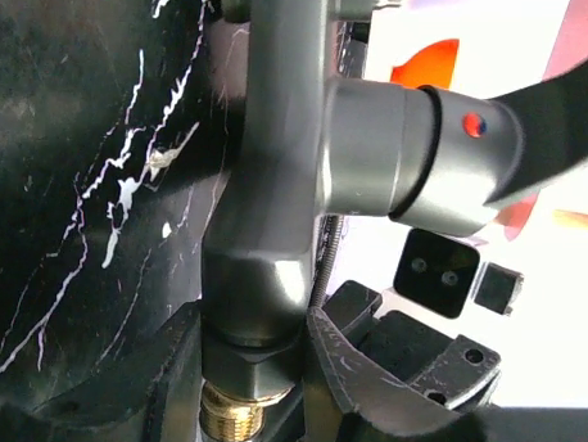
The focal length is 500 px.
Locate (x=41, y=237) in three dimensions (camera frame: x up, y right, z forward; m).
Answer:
(-0.004, -0.057, 0.108)

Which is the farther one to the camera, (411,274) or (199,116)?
(411,274)

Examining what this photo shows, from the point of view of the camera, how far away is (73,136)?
0.113m

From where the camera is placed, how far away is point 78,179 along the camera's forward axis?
11.7 centimetres

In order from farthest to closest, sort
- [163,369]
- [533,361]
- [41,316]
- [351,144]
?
1. [533,361]
2. [351,144]
3. [41,316]
4. [163,369]

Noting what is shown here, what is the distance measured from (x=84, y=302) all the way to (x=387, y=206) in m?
0.109

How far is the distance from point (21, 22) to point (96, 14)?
0.94 inches

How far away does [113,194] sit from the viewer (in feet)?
0.437

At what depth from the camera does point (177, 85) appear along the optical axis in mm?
156

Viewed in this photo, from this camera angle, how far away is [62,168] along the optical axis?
11.1cm

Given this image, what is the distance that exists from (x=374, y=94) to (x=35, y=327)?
131mm

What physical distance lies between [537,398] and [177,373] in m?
0.801

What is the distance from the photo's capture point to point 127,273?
0.486 feet

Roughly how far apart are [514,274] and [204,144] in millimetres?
170

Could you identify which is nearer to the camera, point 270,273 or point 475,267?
point 270,273

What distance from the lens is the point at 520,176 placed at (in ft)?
0.629

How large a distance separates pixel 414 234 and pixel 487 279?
43 millimetres

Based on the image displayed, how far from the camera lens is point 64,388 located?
0.417 ft

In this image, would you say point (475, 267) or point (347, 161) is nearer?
point (347, 161)

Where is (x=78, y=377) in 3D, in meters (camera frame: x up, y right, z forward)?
(-0.043, -0.060, 0.133)

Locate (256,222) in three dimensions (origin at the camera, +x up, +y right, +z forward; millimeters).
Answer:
(-1, -10, 125)

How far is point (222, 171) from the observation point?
208 mm

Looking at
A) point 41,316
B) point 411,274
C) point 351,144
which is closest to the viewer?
point 41,316
